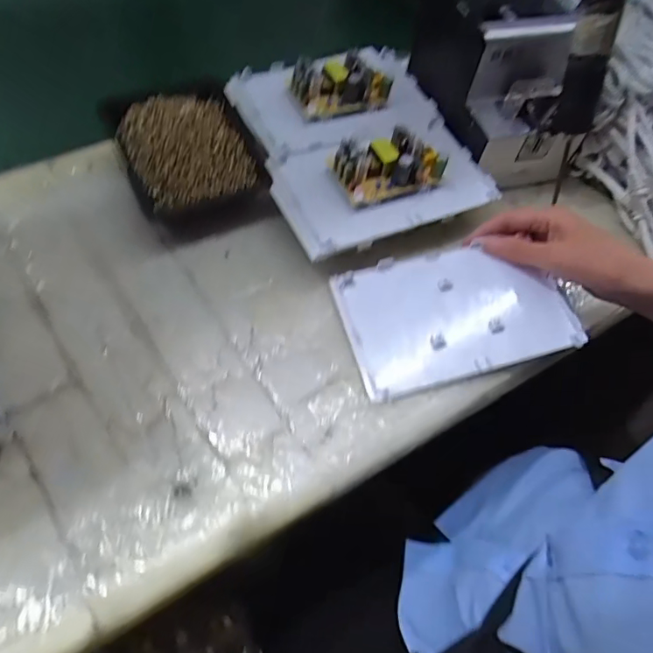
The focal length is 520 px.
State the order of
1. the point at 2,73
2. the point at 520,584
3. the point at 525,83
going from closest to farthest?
the point at 520,584, the point at 525,83, the point at 2,73

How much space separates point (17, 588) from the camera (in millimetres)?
327

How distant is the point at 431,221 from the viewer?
0.477m

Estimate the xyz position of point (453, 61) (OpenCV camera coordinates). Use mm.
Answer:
(137, -285, 557)

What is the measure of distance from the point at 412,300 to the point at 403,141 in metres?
0.150

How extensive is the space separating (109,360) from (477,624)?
0.367 m

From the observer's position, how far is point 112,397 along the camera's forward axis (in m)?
0.401

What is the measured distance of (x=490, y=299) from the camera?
459 millimetres

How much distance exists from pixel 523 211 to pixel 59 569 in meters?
0.455

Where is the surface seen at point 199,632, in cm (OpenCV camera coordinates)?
(-12.0, 28.9, 48.8)

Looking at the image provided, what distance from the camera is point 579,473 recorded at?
50.0 centimetres

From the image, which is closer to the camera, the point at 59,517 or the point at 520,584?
the point at 59,517

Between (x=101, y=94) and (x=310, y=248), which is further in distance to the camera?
(x=101, y=94)

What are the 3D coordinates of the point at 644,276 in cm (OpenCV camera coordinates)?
(26.1, -4.1, 42.4)

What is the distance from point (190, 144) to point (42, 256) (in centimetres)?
16.2

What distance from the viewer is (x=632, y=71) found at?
1.548ft

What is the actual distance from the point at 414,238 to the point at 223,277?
7.08 inches

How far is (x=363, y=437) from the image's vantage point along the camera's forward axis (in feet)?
1.321

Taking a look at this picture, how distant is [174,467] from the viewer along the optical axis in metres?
0.377

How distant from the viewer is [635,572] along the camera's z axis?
245mm

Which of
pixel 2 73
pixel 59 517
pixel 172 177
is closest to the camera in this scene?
pixel 59 517

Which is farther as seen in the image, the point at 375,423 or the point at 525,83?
the point at 525,83

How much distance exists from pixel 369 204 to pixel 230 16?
0.660 meters
